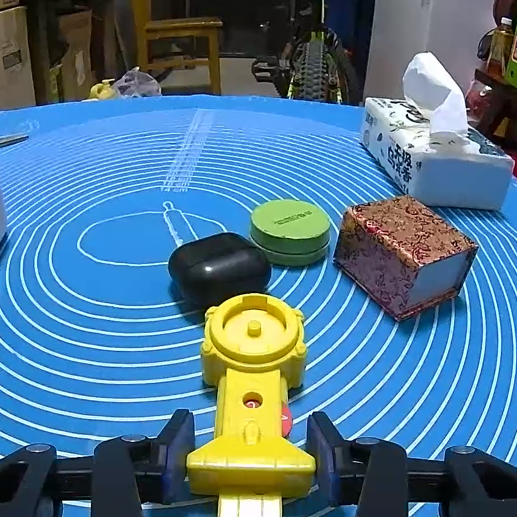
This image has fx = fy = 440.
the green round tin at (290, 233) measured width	47 millimeters
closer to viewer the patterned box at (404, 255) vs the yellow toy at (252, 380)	the yellow toy
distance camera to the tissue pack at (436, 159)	289 millimeters
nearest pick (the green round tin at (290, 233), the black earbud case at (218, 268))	the black earbud case
